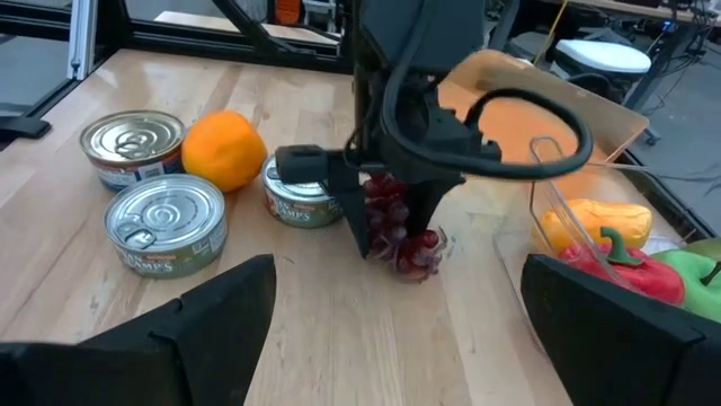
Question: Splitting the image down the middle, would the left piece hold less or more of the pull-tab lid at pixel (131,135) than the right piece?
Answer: more

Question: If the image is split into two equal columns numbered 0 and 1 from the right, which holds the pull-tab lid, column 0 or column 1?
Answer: column 1

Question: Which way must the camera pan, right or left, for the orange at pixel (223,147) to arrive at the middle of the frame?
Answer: left

